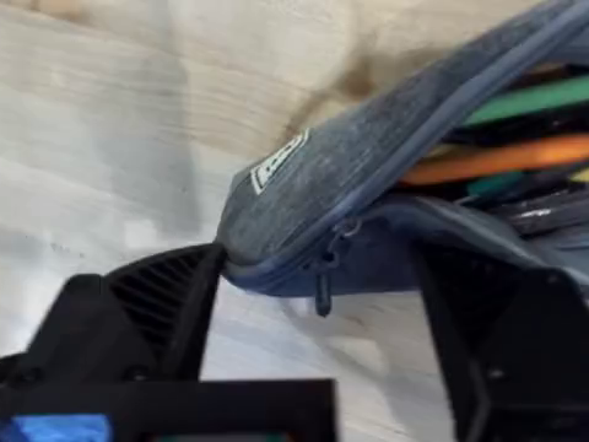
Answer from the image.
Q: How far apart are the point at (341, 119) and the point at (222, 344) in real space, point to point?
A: 6.6 inches
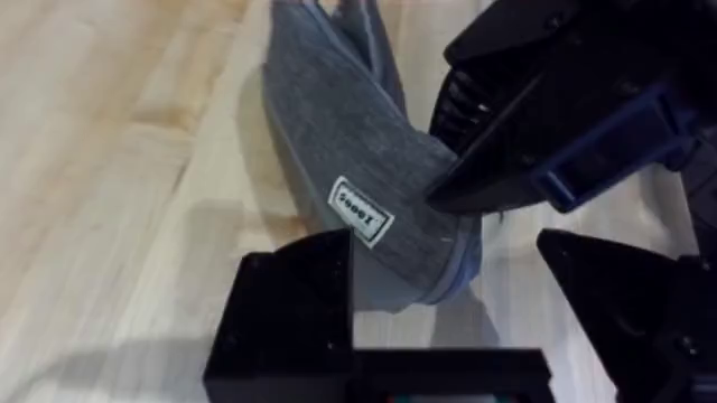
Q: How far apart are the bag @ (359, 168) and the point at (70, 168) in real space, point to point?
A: 7.4 inches
